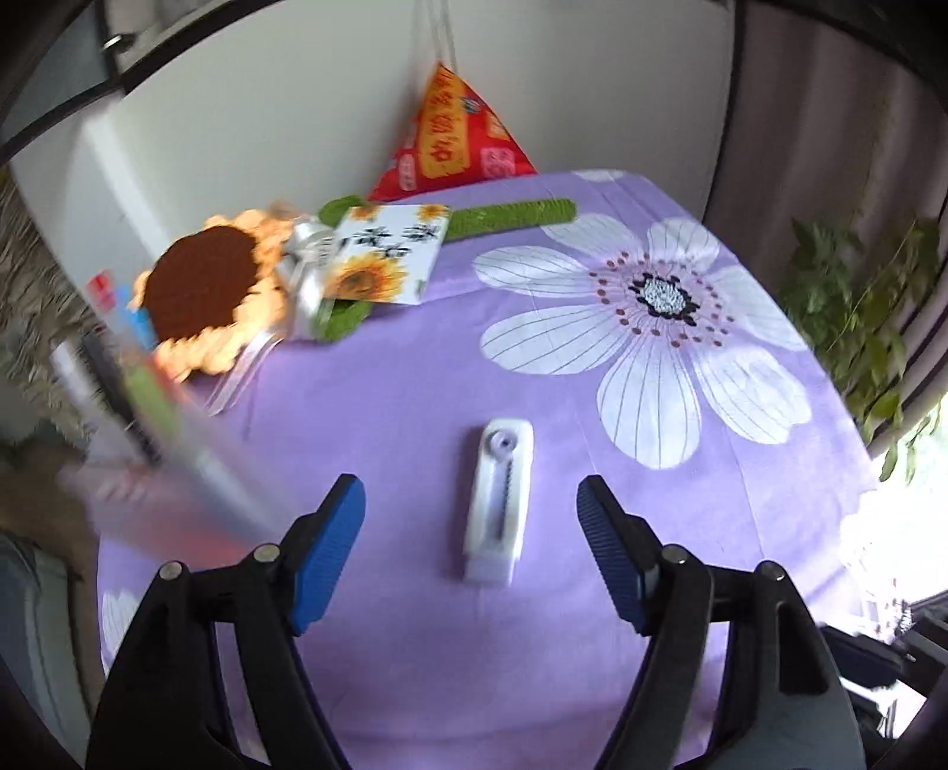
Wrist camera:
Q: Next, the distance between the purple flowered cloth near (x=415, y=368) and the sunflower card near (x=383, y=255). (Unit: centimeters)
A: 8.9 centimeters
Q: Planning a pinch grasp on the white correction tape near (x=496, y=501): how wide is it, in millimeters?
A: 25 millimeters
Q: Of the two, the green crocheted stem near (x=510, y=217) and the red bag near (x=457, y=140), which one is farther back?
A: the red bag
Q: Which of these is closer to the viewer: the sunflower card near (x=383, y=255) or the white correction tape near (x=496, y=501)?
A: the white correction tape
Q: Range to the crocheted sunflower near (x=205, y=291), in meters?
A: 0.201 meters
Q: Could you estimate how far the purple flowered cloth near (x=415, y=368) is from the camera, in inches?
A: 8.3 inches
